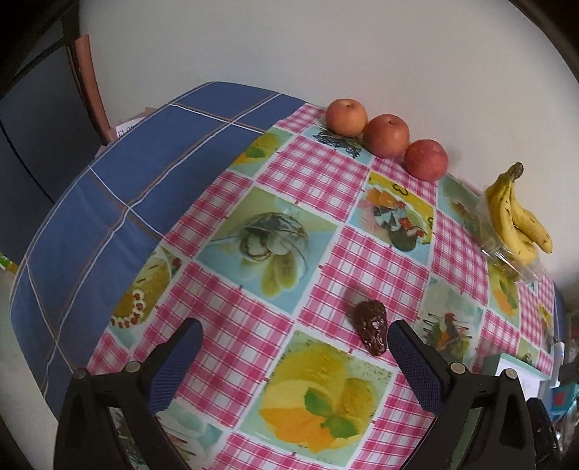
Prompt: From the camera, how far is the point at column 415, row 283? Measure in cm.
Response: roughly 23.1 cm

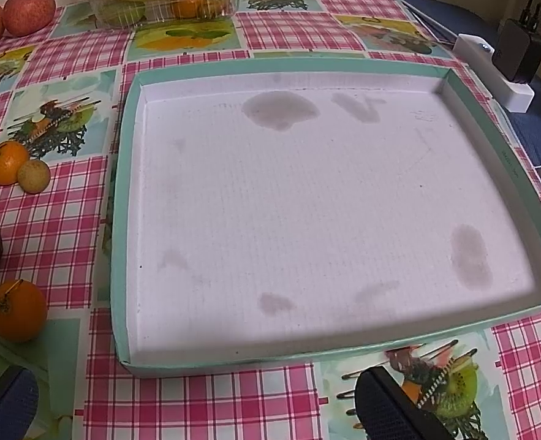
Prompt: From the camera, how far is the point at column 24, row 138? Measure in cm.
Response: roughly 27.7 cm

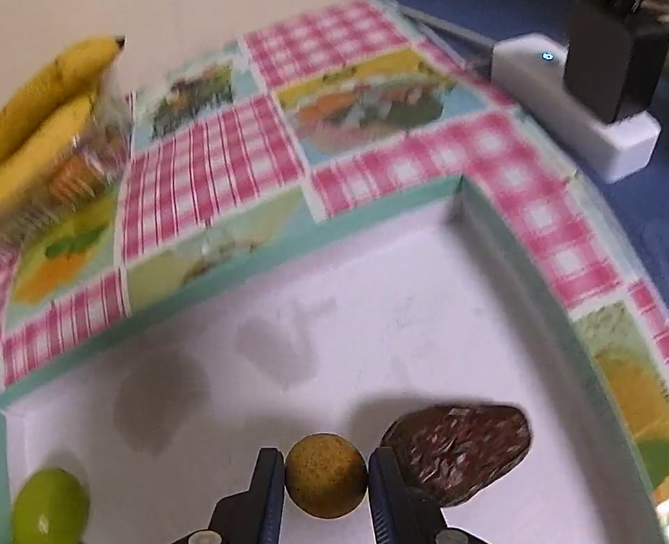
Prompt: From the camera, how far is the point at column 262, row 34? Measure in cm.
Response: roughly 36.5 cm

